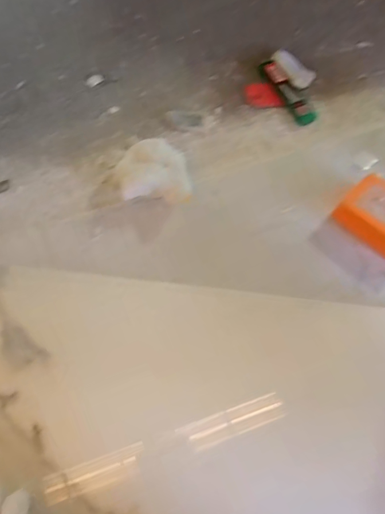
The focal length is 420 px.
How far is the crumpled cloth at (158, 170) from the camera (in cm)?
50.2
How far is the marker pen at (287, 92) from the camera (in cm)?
56.6
